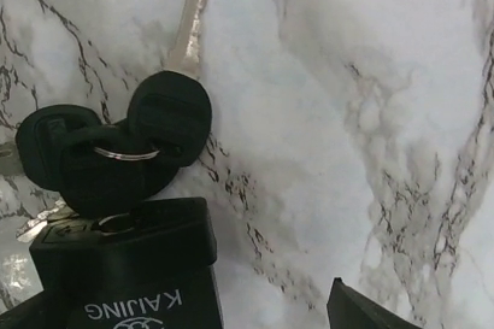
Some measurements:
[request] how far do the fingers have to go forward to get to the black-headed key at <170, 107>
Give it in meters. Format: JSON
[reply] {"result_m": 0.043}
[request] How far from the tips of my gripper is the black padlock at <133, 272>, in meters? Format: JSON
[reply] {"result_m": 0.021}
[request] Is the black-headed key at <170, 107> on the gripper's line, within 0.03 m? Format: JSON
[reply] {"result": false}
